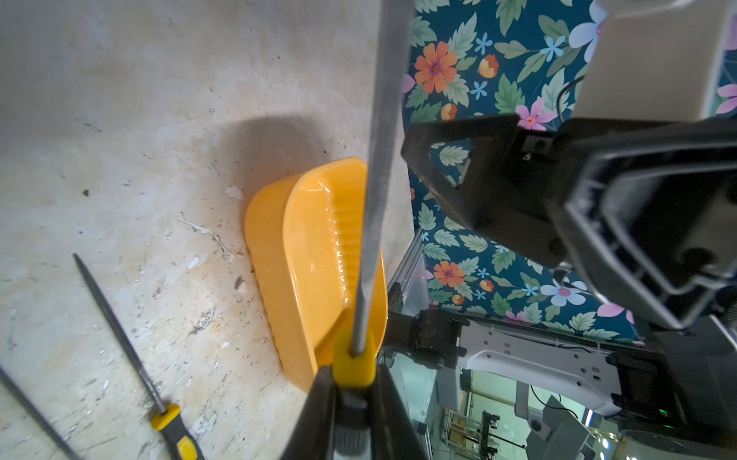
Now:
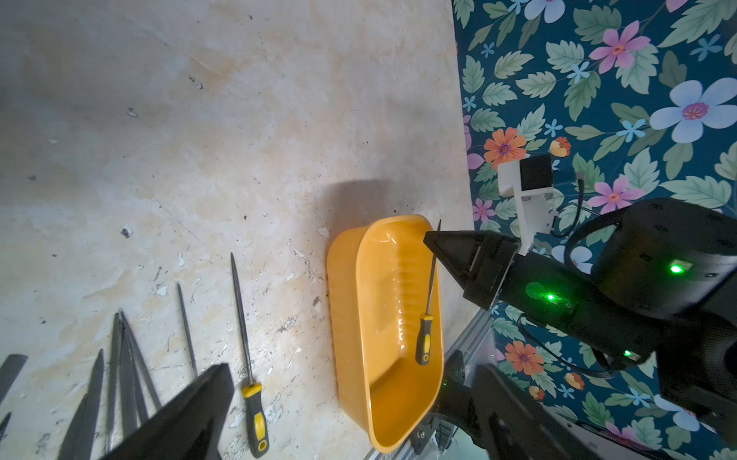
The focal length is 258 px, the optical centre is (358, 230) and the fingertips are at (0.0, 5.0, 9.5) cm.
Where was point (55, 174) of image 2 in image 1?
out of view
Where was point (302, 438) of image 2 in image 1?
[248, 428]
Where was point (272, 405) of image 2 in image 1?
[202, 416]
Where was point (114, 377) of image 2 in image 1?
out of view
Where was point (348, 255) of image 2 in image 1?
[273, 215]
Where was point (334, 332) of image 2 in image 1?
[268, 309]
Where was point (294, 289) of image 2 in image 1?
[204, 277]
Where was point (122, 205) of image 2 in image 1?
out of view
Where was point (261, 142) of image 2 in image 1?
[82, 55]
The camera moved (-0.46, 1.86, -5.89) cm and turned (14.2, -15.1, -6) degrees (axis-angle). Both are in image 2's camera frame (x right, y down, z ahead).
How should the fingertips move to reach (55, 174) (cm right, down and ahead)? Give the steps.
In image 1: out of view, so can't triangulate
Depth: about 16.1 cm
Right of the camera: about -19.0 cm
Down from the camera: about -3.3 cm
From the fingertips = (right, down, depth) - fingertips = (-19.0, -3.3, 16.1) - (0.0, 5.0, 9.5) = (-19.0, -8.3, 6.6) cm
Between the fingers? no
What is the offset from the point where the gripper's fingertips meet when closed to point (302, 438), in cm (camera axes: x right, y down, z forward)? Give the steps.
In image 1: (248, 428)
Lens distortion: small
Corrected for the turn = (248, 428) rotated by (-14.2, 15.1, 6) degrees = (279, 515)
Shift in y = 515 - 438 = 77 px
Pixels from centre = 515 - 230 = 285 px
Depth = (focal length * move down - pixels from centre * move ahead) / shift = (258 * 1.86 - 285 * (-5.89)) / 77 = (479.88 - (-1678.65)) / 77 = 2158.53 / 77 = 28.0 cm
Right of the camera: about -6.0 cm
Down from the camera: about 21.2 cm
From the fingertips = (right, down, depth) - fingertips = (-6.0, 21.2, 28.0) - (0.0, 5.0, 9.5) = (-6.0, 16.2, 18.5) cm
Between the fingers? no
